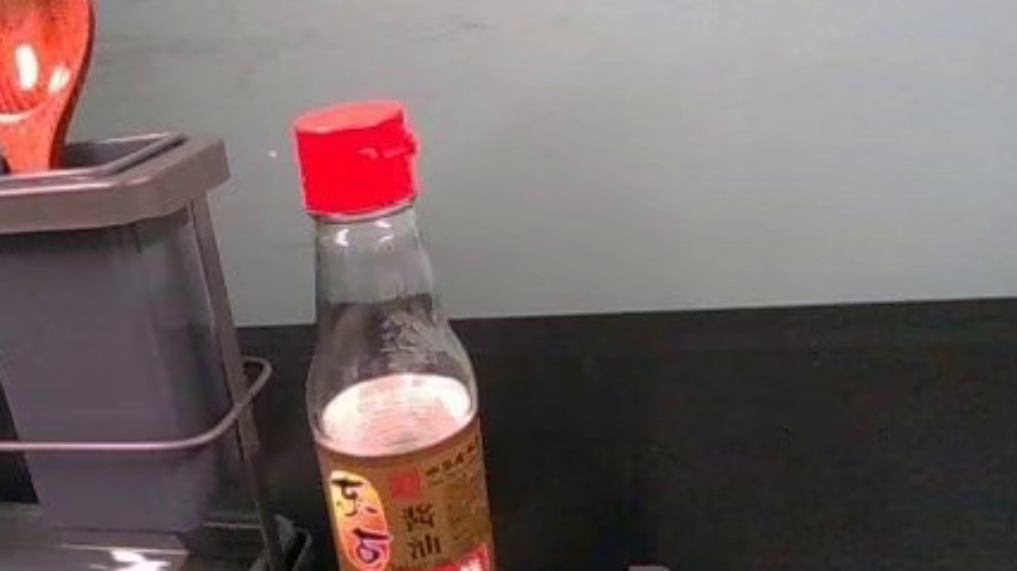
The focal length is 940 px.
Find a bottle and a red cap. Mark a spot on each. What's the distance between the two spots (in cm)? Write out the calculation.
Bottle: at (392, 378), depth: about 25.0 cm
Red cap: at (356, 146), depth: about 23.0 cm
Difference in the image plane: about 6.0 cm
Depth difference = 25.0 - 23.0 = 2.0 cm
Distance = sqrt(difference in the image plane^2 + depth difference^2) = sqrt(6.0^2 + 2.0^2) = 6.3 cm
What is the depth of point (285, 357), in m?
0.530
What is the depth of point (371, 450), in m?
0.252
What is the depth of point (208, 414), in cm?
30.6
